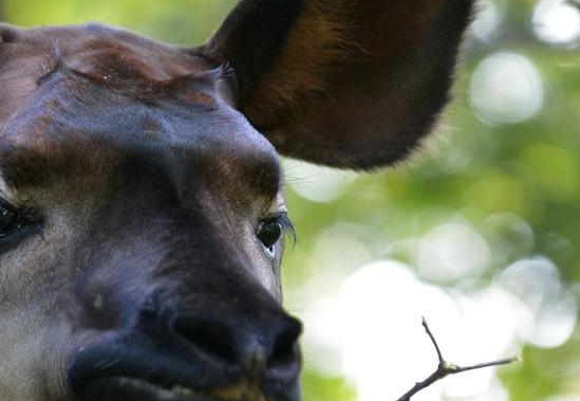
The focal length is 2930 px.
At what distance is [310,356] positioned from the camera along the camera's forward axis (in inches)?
617

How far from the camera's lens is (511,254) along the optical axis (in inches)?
687

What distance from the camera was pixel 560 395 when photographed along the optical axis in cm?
1878

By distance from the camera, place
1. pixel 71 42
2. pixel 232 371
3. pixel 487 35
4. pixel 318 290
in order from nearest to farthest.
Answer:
pixel 232 371 → pixel 71 42 → pixel 487 35 → pixel 318 290

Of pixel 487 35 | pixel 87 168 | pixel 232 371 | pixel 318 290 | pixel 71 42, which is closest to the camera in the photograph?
pixel 232 371

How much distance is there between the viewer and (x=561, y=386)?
18510 millimetres

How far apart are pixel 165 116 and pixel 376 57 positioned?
1.59 meters

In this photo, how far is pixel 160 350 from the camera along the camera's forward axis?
4.58 m

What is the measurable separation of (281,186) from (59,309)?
0.65 meters

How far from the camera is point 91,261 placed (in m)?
5.05

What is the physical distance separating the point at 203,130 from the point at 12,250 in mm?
414

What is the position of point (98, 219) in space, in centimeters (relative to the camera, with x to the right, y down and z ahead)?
(-34, 3, 515)

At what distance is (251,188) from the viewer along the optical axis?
5.41 metres

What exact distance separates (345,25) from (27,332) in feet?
5.67

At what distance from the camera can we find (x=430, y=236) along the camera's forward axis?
60.7ft

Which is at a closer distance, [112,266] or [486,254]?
[112,266]

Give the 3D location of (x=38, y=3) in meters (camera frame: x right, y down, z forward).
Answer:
(-2.04, -1.60, 23.73)

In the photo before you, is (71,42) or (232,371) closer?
(232,371)

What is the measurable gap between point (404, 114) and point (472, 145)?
11.0 meters

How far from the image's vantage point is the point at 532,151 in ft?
59.2

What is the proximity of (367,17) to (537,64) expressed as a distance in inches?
469

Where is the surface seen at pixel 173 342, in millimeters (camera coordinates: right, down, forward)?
(-180, 220, 4541)

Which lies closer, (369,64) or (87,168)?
(87,168)
